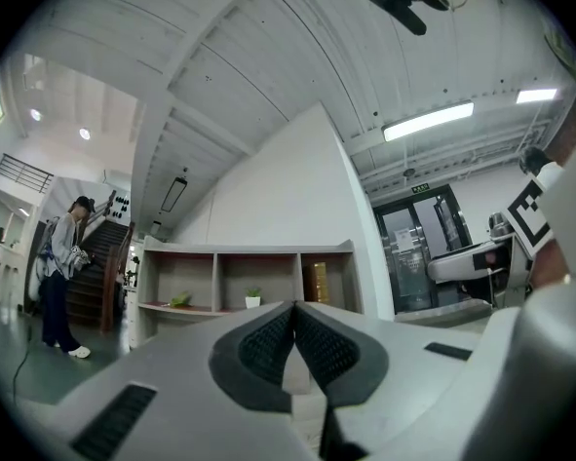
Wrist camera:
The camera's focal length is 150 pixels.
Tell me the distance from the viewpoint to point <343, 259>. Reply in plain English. The depth of point <343, 259> is 2.2ft.
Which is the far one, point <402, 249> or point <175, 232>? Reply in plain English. Looking at point <402, 249> and point <175, 232>, the one further back is point <175, 232>.
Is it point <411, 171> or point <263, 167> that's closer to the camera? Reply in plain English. In the depth comparison of point <411, 171> and point <263, 167>, the closer one is point <263, 167>.
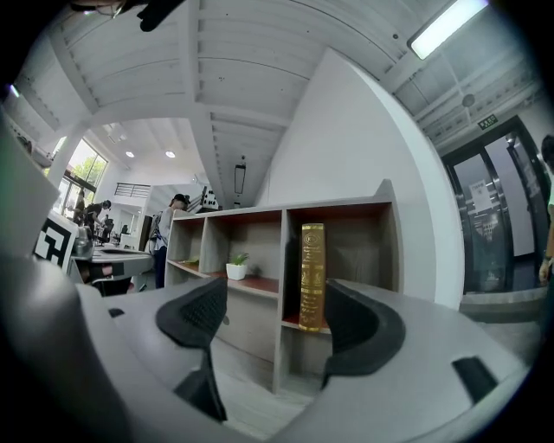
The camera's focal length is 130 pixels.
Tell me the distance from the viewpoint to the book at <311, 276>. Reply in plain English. The depth of the book at <311, 276> is 0.8ft.
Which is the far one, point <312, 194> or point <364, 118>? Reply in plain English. Looking at point <312, 194> and point <364, 118>, the one further back is point <312, 194>.
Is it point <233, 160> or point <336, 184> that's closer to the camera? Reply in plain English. In the depth comparison of point <233, 160> and point <336, 184>, the closer one is point <336, 184>.
